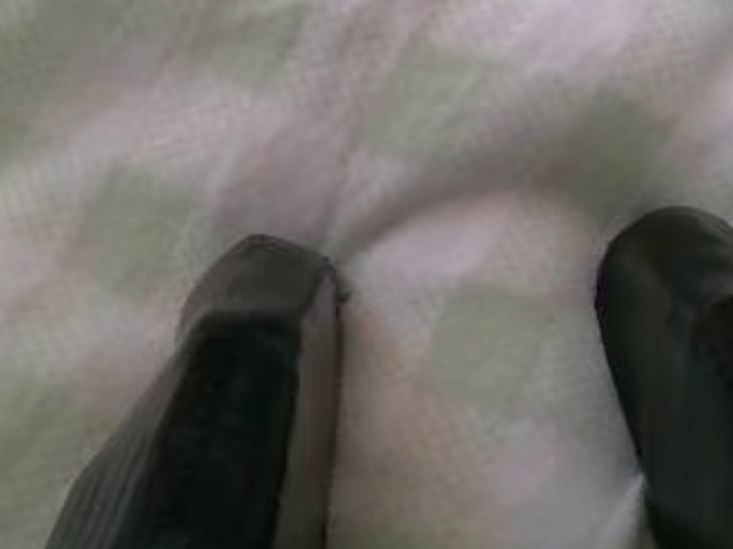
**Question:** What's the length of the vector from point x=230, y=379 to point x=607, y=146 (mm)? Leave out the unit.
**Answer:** 49

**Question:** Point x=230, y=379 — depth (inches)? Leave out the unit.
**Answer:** 2.8

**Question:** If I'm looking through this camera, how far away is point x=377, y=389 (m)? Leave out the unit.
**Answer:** 0.090

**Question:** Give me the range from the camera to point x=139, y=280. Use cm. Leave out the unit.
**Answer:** 9.4

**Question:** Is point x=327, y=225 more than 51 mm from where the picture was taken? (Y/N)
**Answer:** Y

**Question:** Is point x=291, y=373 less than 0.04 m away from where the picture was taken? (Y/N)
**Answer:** N

